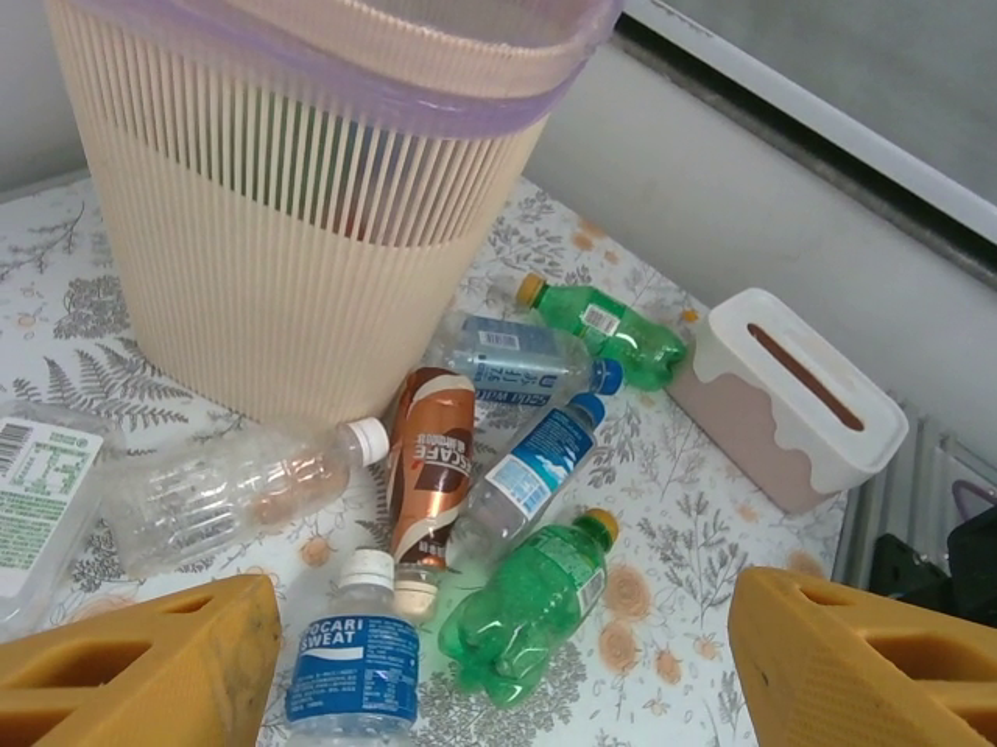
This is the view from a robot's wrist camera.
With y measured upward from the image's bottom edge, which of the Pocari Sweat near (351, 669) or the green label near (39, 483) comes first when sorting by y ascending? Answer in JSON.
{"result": "the Pocari Sweat"}
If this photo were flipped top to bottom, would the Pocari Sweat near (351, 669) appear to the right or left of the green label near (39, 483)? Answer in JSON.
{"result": "right"}
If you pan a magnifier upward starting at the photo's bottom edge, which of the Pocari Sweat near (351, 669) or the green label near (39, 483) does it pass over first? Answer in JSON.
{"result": "the Pocari Sweat"}
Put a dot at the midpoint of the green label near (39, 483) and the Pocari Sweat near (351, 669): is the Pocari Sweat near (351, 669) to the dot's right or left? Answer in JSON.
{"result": "right"}
